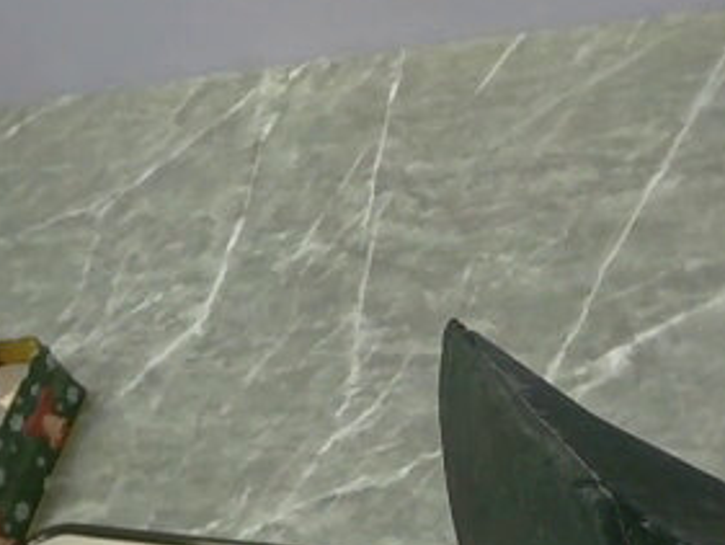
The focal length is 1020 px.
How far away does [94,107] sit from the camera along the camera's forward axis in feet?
2.940

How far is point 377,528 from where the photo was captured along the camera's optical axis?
0.502 m

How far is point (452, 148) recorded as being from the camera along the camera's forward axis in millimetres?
666

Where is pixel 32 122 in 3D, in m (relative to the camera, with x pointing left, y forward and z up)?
(0.312, 0.925, 0.141)

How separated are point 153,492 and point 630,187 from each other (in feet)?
1.043

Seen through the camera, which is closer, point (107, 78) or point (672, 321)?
point (672, 321)

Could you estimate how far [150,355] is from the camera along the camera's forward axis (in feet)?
2.119

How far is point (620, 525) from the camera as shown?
82 millimetres

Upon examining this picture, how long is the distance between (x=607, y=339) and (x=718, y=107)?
169 mm

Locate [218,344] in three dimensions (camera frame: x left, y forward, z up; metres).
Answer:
(0.091, 0.630, -0.045)

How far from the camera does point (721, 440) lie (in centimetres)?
46.7

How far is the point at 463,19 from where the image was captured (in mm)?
729

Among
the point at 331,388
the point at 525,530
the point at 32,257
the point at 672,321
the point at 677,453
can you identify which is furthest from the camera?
the point at 32,257

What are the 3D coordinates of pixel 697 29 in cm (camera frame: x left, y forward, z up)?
(-20.7, 65.0, 15.2)

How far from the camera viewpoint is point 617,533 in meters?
0.081

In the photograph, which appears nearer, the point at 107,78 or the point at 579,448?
the point at 579,448

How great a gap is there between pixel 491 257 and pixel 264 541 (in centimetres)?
20.3

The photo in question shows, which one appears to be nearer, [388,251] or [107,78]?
[388,251]

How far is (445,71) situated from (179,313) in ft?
0.833

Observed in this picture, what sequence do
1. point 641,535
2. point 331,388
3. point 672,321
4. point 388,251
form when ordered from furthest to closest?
point 388,251 > point 331,388 > point 672,321 > point 641,535

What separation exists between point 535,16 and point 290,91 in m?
0.194

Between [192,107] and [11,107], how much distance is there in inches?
9.78

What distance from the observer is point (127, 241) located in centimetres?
73.8
